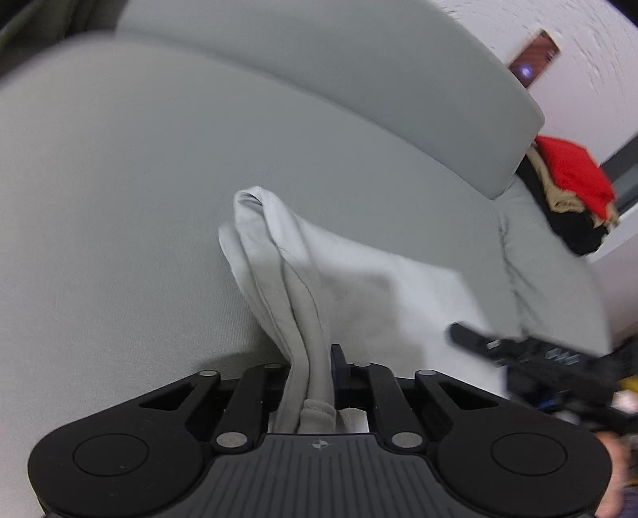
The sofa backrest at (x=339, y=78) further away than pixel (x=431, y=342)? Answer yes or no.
yes

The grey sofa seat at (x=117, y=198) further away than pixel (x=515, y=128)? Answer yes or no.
no

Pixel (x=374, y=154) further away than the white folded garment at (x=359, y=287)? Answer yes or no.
yes

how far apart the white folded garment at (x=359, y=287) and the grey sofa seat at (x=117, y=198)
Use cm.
16.8 centimeters

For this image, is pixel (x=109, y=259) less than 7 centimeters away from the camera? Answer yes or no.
no

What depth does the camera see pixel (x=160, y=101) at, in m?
0.222 meters

